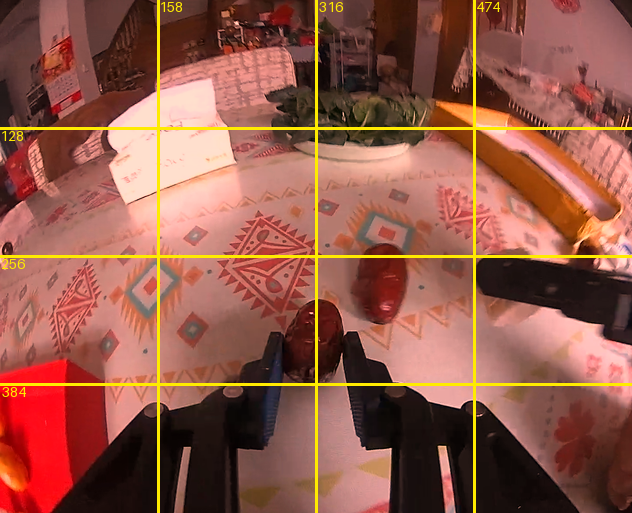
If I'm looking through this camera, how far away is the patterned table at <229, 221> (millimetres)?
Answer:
About 216 mm
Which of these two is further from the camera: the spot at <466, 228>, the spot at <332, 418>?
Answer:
The spot at <466, 228>
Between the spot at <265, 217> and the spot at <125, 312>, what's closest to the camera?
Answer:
The spot at <125, 312>
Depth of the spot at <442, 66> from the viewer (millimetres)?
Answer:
About 1890 mm
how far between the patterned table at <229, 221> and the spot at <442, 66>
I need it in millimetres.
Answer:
About 2805 mm
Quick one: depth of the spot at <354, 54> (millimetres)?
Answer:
About 2882 mm
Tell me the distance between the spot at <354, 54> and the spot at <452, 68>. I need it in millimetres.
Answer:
About 1676 mm
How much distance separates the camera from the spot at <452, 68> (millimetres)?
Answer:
About 1778 mm
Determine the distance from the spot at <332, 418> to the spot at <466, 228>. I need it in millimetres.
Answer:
About 186 mm
